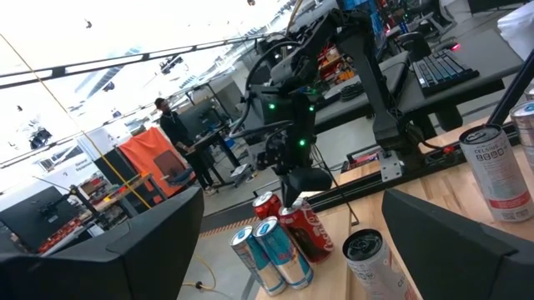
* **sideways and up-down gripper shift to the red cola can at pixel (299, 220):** 4.5 centimeters to the right; 24.0 centimeters down
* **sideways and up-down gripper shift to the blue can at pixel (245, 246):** 5.4 centimeters to the left; 27.2 centimeters down
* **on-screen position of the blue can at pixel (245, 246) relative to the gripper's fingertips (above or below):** below
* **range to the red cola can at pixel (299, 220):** 51.2 centimeters
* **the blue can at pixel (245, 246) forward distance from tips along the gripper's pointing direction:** 30.6 centimeters
